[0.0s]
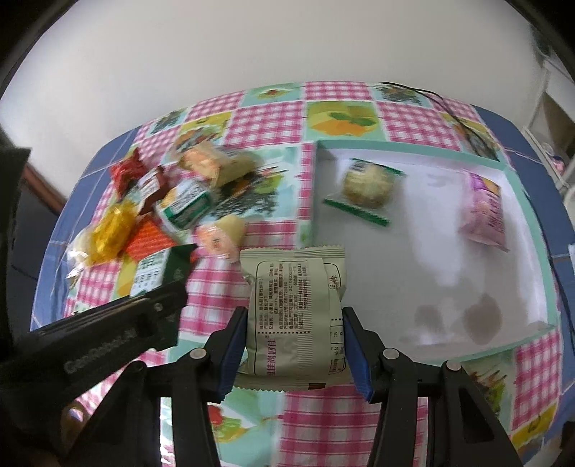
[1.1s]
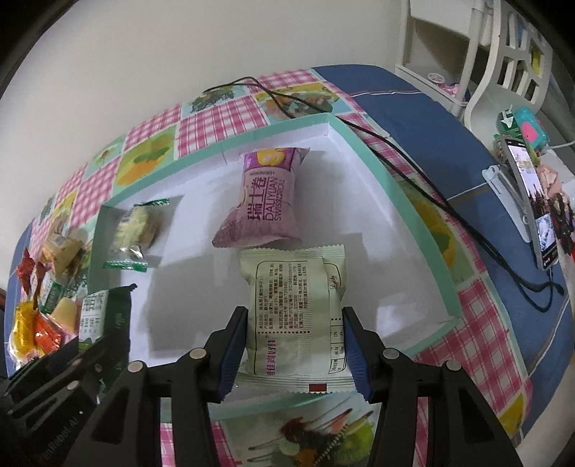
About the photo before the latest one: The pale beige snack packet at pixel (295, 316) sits 11 cm from the camera.
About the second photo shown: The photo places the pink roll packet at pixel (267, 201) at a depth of 15 cm.
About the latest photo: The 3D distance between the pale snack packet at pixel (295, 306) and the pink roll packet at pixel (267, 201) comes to 7 cm.
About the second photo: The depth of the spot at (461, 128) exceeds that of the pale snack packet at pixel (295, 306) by 12 cm.
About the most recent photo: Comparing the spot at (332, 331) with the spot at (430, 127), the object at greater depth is the spot at (430, 127).
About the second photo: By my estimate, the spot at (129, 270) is 18 cm from the camera.
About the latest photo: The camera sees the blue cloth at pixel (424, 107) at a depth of 26 cm.
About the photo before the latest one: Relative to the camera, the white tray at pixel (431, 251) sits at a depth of 18 cm.
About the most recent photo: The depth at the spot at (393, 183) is 16 cm.
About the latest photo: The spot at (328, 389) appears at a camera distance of 10 cm.
